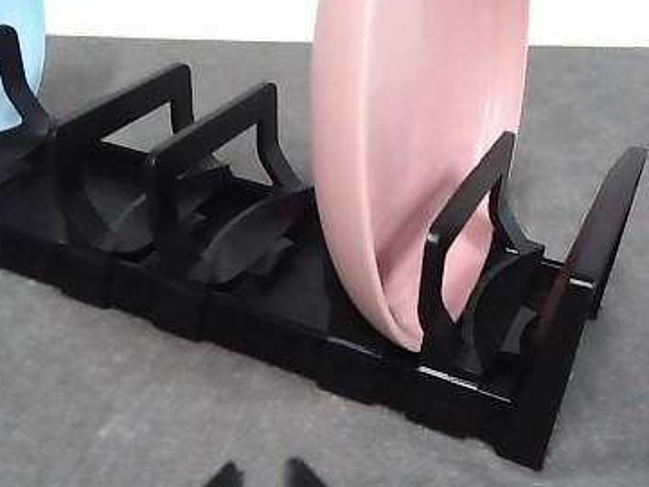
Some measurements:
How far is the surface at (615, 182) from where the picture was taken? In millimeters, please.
About 323 mm.
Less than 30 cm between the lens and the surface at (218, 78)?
No.
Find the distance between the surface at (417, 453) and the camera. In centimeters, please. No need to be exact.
About 29 cm.
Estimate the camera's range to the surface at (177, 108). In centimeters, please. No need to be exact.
About 41 cm.
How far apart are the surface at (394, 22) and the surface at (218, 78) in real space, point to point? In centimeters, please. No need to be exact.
About 33 cm.
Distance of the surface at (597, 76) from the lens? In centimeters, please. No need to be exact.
About 67 cm.
